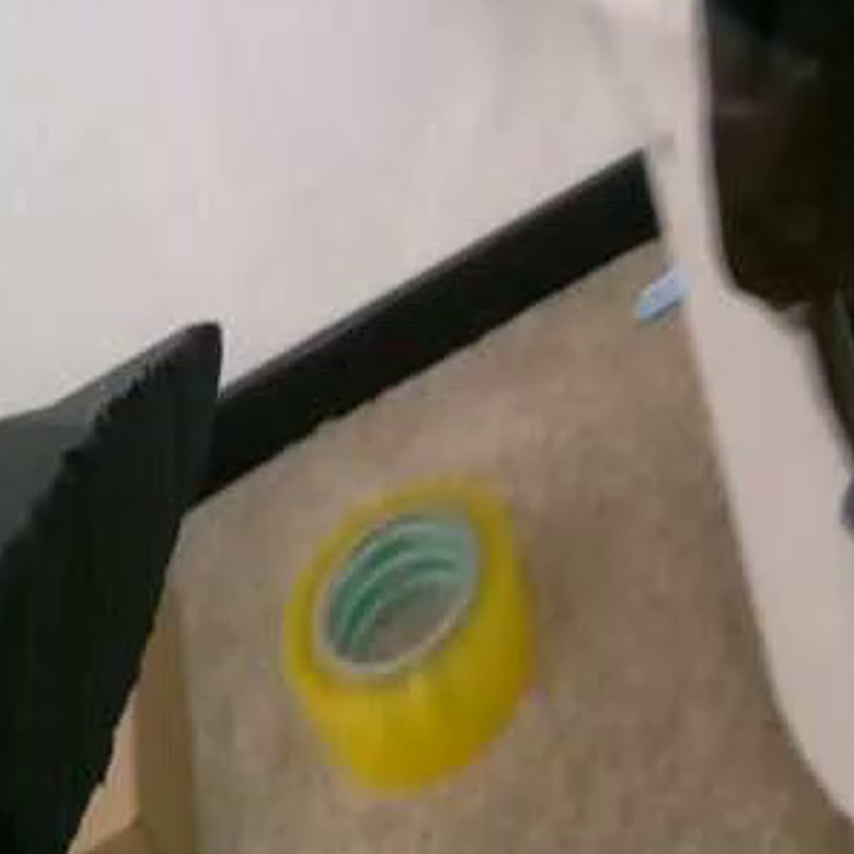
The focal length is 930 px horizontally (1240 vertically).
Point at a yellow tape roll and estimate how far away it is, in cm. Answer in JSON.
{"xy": [445, 669], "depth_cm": 41.8}
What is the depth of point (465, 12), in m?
0.56
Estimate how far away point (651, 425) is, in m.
0.54
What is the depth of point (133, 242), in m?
0.55
